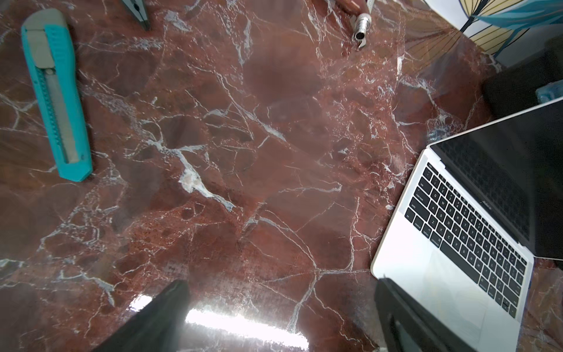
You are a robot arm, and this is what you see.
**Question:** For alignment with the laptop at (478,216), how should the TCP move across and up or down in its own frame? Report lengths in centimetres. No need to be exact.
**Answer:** Go 34 centimetres to the right and 12 centimetres down.

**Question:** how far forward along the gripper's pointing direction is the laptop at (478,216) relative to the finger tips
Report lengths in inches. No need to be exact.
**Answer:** 8 inches from the fingertips.

